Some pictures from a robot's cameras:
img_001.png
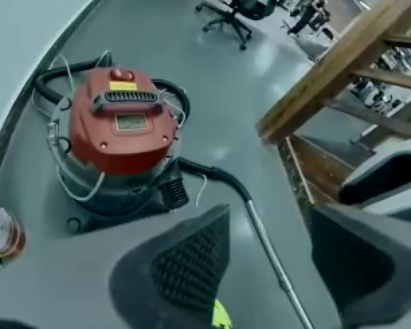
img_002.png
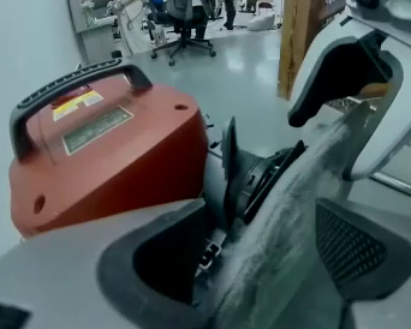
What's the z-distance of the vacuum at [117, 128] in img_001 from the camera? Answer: approx. 39.1 centimetres
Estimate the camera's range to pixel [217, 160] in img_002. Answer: approx. 15.8 centimetres
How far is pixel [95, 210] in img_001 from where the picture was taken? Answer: approx. 60.8 centimetres
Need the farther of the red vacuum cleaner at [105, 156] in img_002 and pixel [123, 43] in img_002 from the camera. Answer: pixel [123, 43] in img_002
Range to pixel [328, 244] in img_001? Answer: approx. 7.8 centimetres
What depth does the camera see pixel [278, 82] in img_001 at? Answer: approx. 177.8 centimetres
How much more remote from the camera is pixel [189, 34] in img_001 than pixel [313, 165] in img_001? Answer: approx. 44.9 centimetres
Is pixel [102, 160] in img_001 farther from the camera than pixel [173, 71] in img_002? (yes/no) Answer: no
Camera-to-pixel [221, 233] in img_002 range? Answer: approx. 18.7 centimetres
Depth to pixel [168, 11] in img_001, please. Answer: approx. 149.7 centimetres
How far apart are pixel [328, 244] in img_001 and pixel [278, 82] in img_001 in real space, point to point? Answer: approx. 199.9 centimetres
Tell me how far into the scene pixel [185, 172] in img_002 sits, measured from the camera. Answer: approx. 14.5 centimetres
